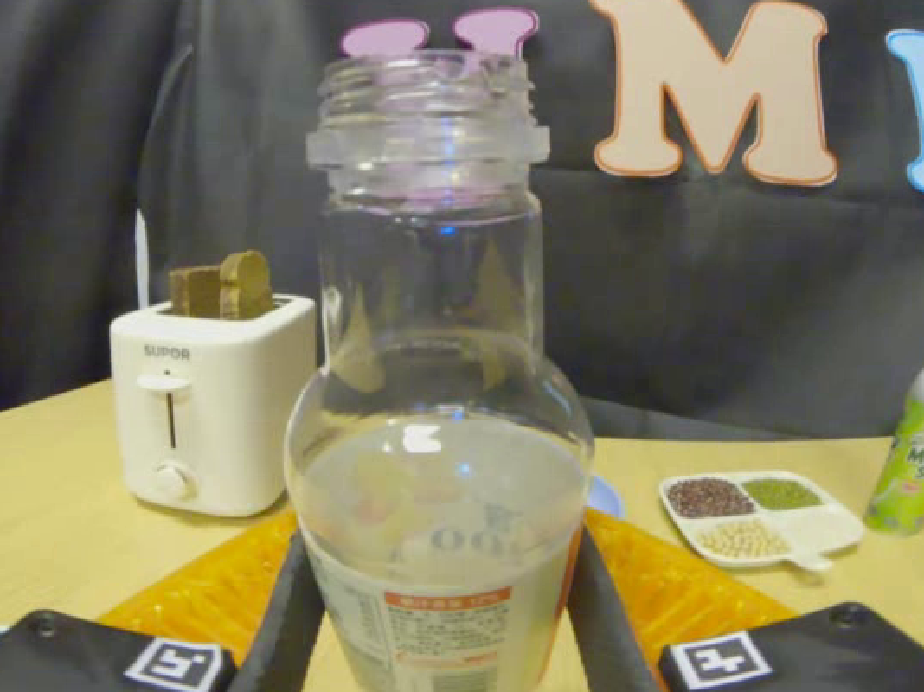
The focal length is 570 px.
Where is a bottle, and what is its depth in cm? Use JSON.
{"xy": [436, 429], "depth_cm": 9.6}
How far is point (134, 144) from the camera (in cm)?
88.7
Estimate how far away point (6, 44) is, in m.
0.619
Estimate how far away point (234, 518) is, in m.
0.385
